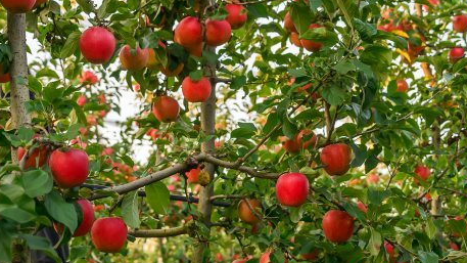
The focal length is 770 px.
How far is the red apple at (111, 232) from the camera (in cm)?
202.9
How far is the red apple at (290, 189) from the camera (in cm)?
209.8
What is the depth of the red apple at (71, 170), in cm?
152.1
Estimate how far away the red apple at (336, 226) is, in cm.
221.5
